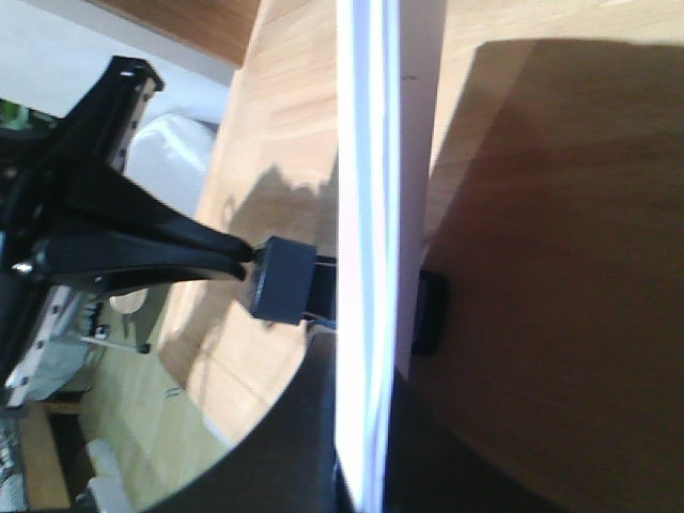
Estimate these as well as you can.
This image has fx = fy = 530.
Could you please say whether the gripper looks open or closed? The gripper looks open, with a gap between its dark fingers.
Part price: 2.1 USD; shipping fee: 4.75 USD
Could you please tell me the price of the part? The part price is 2.1 USD.
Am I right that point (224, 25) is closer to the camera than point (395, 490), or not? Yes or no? No
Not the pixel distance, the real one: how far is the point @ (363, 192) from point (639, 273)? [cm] 13.4 cm
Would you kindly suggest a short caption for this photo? Robot gripper over a wooden table
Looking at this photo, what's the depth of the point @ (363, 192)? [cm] 8.0 cm
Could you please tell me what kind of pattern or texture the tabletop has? Light wood grain
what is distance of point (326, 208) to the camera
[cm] 33.6 cm
